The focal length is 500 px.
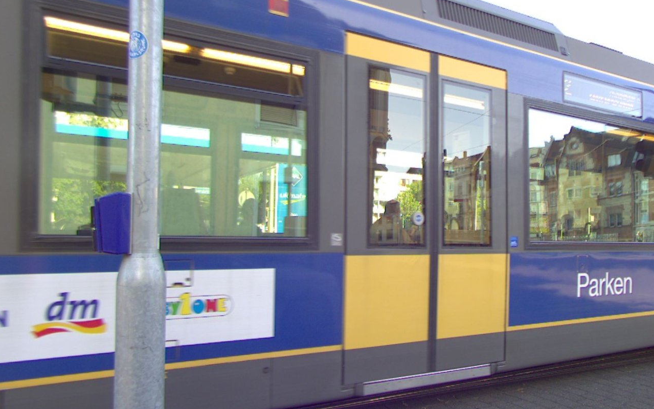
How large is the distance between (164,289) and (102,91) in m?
1.41

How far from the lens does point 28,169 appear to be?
2648mm

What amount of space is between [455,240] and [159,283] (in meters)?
2.20

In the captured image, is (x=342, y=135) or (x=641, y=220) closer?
(x=641, y=220)

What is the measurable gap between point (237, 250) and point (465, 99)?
215cm

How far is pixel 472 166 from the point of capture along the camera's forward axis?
13.0 ft

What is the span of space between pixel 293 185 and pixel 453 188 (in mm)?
1382

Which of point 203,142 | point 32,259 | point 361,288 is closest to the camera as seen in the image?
point 32,259

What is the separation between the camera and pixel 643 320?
16.3ft

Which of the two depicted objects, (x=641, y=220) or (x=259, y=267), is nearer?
(x=259, y=267)

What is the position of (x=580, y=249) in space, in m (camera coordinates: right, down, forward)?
(2.38, 0.40, 4.56)

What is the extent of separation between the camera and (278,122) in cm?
324

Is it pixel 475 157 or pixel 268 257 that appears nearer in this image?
pixel 268 257

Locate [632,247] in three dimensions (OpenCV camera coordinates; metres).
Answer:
(3.07, 0.42, 4.87)

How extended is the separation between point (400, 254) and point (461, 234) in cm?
59

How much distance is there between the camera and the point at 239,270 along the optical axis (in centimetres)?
307

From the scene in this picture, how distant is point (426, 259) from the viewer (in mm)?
3717

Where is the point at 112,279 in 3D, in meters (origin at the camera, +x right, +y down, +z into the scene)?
(-1.06, 0.36, 2.55)

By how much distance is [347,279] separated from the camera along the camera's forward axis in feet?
11.2

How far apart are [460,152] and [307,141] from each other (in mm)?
1328

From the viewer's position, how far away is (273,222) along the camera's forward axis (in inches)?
126

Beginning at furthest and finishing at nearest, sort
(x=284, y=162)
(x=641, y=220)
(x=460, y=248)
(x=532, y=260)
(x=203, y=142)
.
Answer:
1. (x=641, y=220)
2. (x=532, y=260)
3. (x=460, y=248)
4. (x=284, y=162)
5. (x=203, y=142)

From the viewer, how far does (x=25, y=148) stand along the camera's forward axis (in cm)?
264
